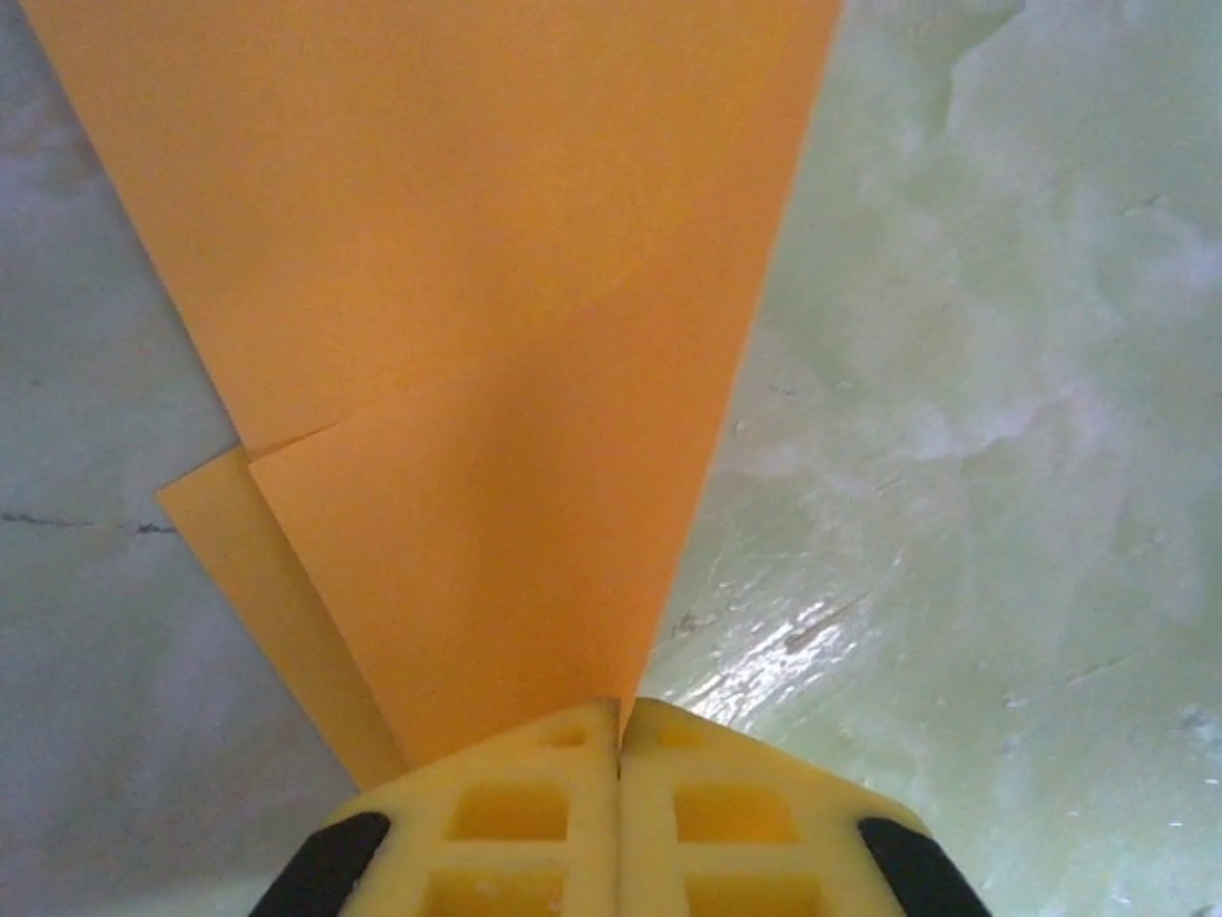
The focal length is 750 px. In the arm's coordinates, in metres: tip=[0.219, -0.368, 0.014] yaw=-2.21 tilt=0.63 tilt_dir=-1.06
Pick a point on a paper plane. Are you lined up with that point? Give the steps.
Paper plane: at (499, 383)
Where the gripper would land, going straight down: (618, 691)
Gap right in the picture ≈ -0.016 m
Gap up in the picture ≈ 0.039 m
Picture right, in the arm's axes = (cos(yaw), sin(yaw)) = (cos(-2.21), sin(-2.21)) = (-0.597, -0.803)
Picture up, in the arm's axes = (-sin(yaw), cos(yaw)) = (0.803, -0.597)
Move = gap right * picture right + gap up * picture up = -0.016 * (-0.597, -0.803) + 0.039 * (0.803, -0.597) = (0.041, -0.010) m
Target = tip + move = (0.219, -0.368) + (0.041, -0.010) = (0.260, -0.378) m
Distance to move = sqrt(0.041^2 + (-0.010)^2) = 0.042 m
Lined up (within 0.02 m)? 0.042 >= 0.02, so no
